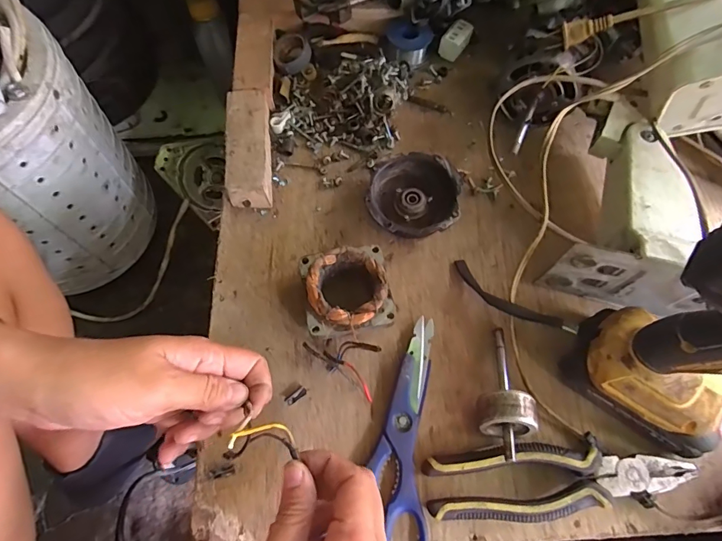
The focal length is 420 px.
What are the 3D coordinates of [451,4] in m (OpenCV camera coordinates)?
(0.098, -0.289, 0.455)

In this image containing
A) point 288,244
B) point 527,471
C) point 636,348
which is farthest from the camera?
point 288,244

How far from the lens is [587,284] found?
36.8 centimetres

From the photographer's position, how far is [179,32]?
28.88 inches

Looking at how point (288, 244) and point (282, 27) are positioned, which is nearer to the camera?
point (288, 244)

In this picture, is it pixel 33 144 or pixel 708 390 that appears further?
pixel 33 144

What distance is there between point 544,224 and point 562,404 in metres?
0.150

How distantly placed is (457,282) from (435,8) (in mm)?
301

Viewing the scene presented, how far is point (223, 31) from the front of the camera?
2.188 feet

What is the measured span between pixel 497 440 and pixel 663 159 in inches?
11.17

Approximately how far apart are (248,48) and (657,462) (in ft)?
1.770

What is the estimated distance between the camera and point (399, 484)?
1.047 feet

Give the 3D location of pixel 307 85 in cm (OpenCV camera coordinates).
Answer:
(-6.2, -21.4, 48.7)

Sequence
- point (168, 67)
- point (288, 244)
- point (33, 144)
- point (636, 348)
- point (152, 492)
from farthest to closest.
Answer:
1. point (168, 67)
2. point (152, 492)
3. point (33, 144)
4. point (288, 244)
5. point (636, 348)

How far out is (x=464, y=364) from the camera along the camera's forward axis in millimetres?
363

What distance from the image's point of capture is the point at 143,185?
69.8 cm

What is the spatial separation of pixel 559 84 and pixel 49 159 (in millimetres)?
555

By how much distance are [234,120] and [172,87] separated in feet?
1.654

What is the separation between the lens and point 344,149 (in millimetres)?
450

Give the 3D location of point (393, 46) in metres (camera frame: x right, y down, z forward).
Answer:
(0.038, -0.262, 0.492)

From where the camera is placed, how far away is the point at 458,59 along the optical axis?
0.514 m

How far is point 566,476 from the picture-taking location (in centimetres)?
32.4

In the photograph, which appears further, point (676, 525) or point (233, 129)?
point (233, 129)
